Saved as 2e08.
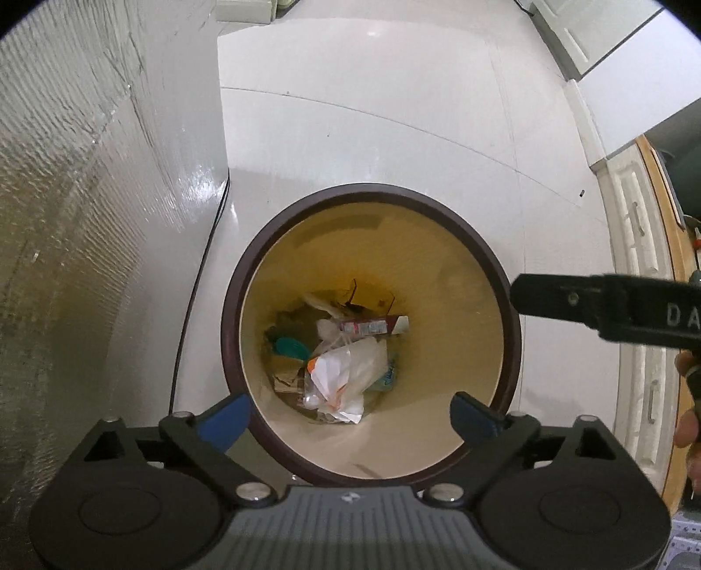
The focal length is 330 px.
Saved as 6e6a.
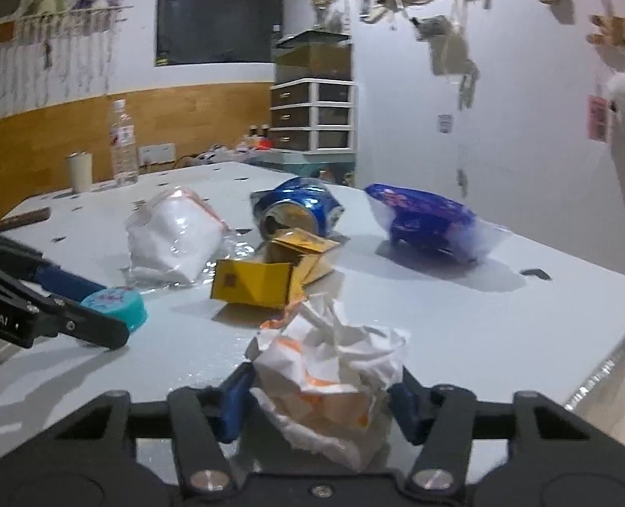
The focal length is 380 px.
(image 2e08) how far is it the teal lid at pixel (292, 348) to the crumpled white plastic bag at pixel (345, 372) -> 79 mm
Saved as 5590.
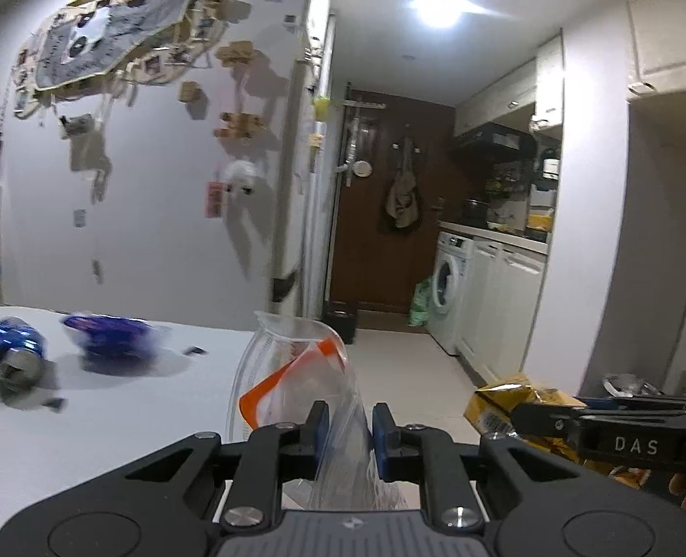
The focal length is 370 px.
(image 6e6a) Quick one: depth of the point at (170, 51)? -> 1538 mm
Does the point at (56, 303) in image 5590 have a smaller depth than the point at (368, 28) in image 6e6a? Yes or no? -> yes
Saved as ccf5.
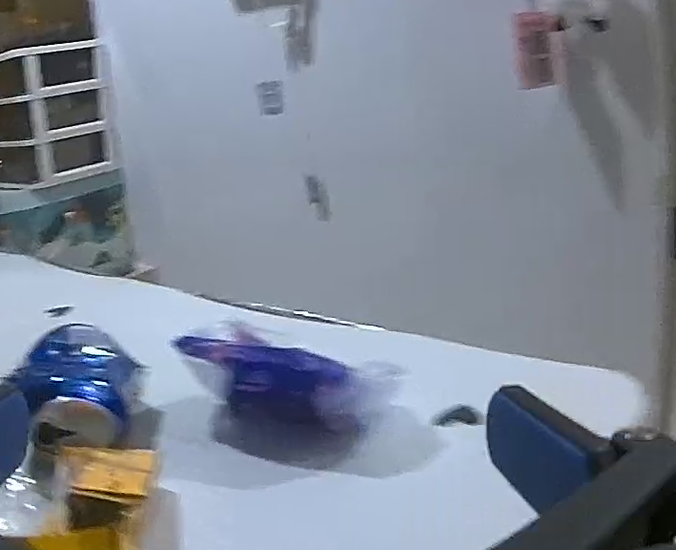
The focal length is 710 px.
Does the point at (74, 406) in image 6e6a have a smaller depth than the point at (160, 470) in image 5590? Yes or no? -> no
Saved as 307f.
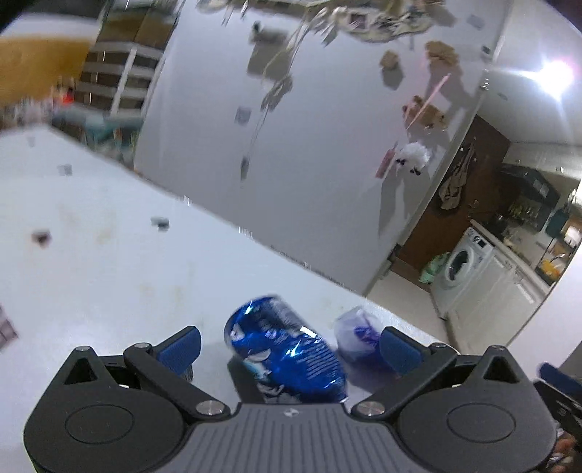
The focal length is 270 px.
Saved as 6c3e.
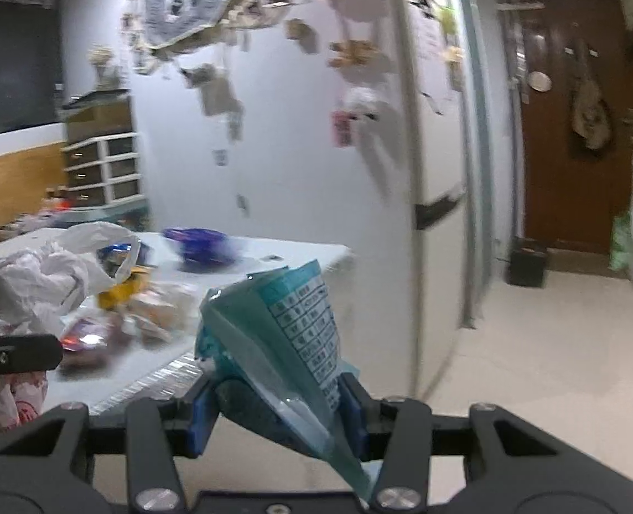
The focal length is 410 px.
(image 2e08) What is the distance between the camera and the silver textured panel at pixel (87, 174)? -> 114 mm
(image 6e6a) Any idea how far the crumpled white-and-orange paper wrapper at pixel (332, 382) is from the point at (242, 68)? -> 1897 mm
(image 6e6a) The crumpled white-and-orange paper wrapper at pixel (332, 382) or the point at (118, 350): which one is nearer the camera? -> the crumpled white-and-orange paper wrapper at pixel (332, 382)
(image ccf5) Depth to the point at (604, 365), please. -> 990 mm
